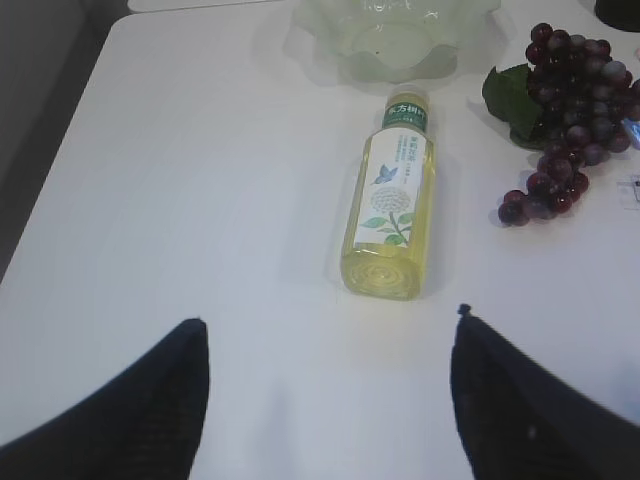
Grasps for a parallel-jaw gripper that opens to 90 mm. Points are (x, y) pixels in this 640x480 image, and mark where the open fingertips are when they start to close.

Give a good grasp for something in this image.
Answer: [[351, 170], [447, 179]]

